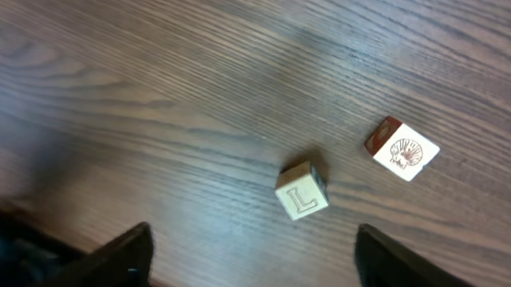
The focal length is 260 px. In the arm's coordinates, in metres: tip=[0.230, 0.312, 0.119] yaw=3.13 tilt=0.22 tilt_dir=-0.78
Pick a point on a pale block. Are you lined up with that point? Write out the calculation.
Pale block: at (300, 186)
Where the gripper would land: (278, 143)
Gap right in the picture ≈ 0.019 m
Gap up in the picture ≈ -0.022 m
Picture right, in the arm's axes = (cos(yaw), sin(yaw)) = (cos(3.13), sin(3.13)) = (-1.000, 0.012)
Picture up, in the arm's axes = (-sin(yaw), cos(yaw)) = (-0.012, -1.000)
Move = gap right × picture right + gap up × picture up = 0.019 × (-1.000, 0.012) + (-0.022) × (-0.012, -1.000) = (-0.019, 0.022) m
Target = tip + move = (0.230, 0.312) + (-0.019, 0.022) = (0.211, 0.334) m
Length of the move = √((-0.019)² + 0.022²) = 0.029 m
Lined up (within 0.02 m)? 0.029 ≥ 0.02, so no
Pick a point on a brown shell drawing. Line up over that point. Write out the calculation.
Brown shell drawing: at (405, 150)
Where the gripper would land: (278, 143)
Gap right in the picture ≈ 0.085 m
Gap up in the picture ≈ 0.009 m (as if seen from straight overhead; perspective puts the point's pixel below the landing spot)
Picture right, in the arm's axes = (cos(yaw), sin(yaw)) = (cos(3.13), sin(3.13)) = (-1.000, 0.012)
Picture up, in the arm's axes = (-sin(yaw), cos(yaw)) = (-0.012, -1.000)
Move = gap right × picture right + gap up × picture up = 0.085 × (-1.000, 0.012) + 0.009 × (-0.012, -1.000) = (-0.085, -0.008) m
Target = tip + move = (0.230, 0.312) + (-0.085, -0.008) = (0.145, 0.304) m
Length of the move = √((-0.085)² + (-0.008)²) = 0.085 m
Lined up before the move (within 0.02 m)? 0.085 ≥ 0.02, so no
